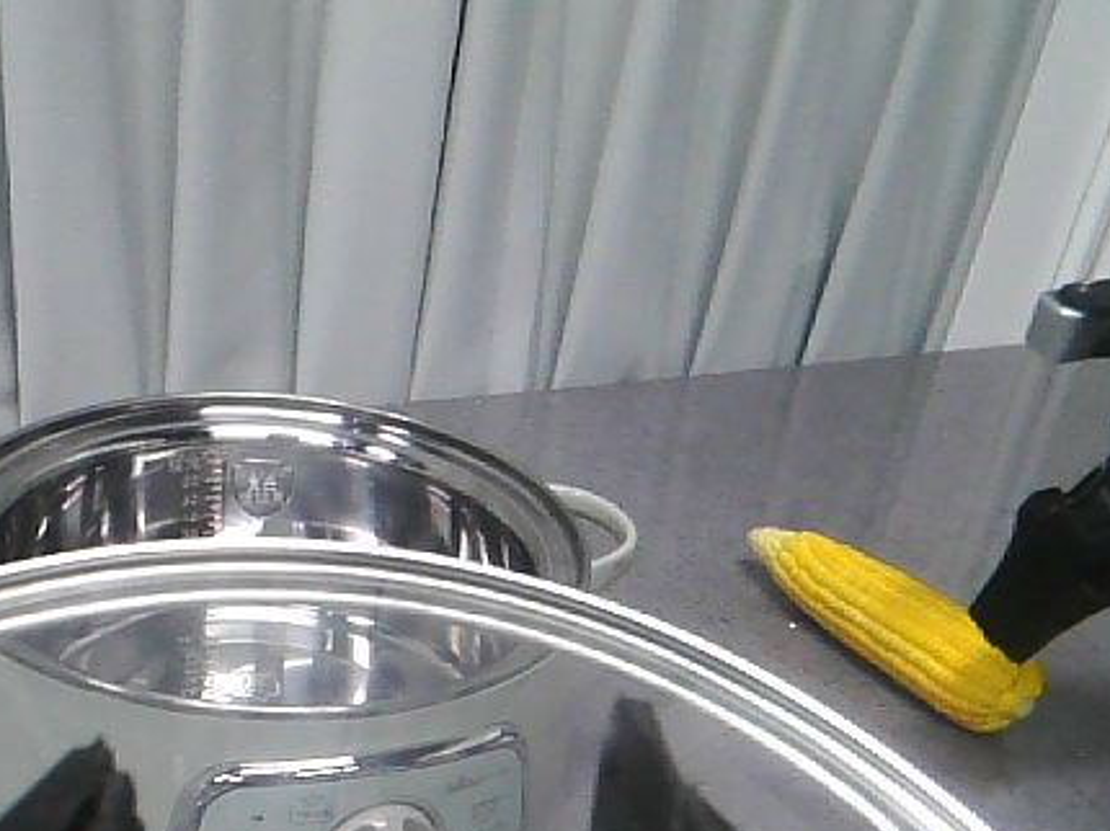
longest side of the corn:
17.4 cm
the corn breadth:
4.8 cm
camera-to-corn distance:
64.7 cm
